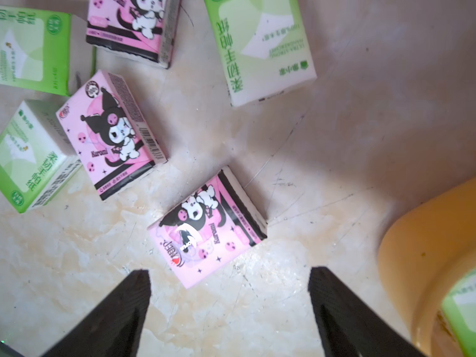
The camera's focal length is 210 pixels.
the corner pink packet at column 100, row 117 or the box at column 253, row 7 farther away	the corner pink packet
lens-to-green packet at column 39, row 54 distance	6.0 inches
the corner pink packet at column 100, row 117 width, estimated	2.2 inches
